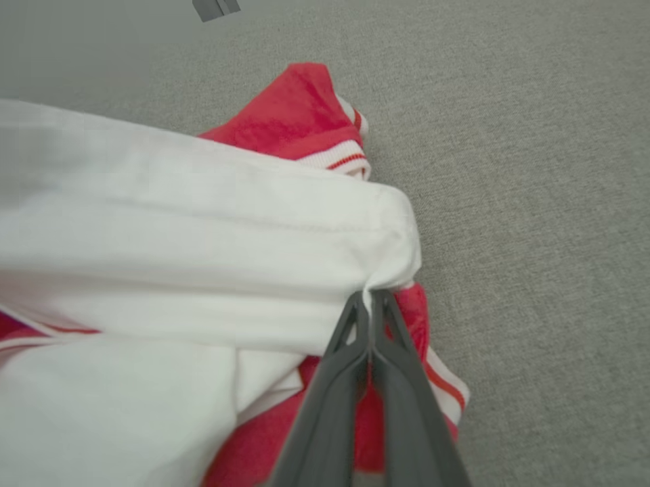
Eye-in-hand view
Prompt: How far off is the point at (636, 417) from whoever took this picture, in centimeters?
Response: 8.5

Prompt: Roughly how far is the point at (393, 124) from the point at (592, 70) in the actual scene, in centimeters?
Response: 11.6

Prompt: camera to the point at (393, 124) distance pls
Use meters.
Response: 0.173

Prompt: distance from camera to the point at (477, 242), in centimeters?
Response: 12.6

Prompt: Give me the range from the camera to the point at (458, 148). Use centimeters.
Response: 15.4

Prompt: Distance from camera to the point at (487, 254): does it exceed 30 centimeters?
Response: no

